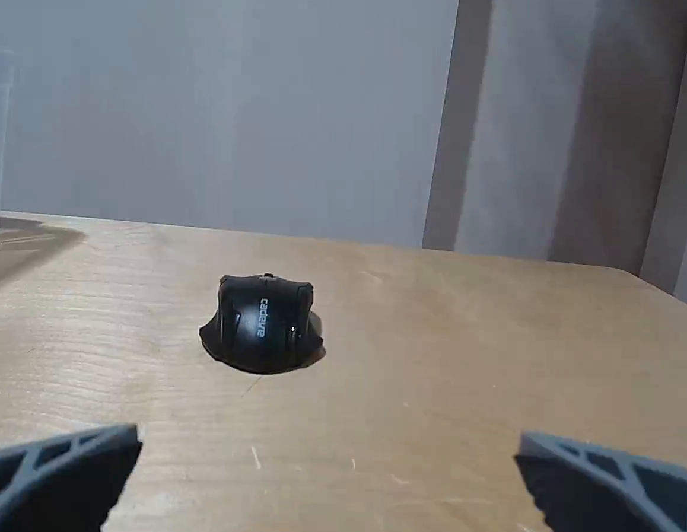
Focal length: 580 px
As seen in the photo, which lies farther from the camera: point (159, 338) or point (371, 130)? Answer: point (371, 130)
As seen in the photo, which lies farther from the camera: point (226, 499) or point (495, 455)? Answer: point (495, 455)
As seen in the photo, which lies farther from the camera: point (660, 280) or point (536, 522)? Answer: point (660, 280)
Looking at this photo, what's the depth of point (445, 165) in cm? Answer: 168.8
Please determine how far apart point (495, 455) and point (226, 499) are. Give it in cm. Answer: 12.7
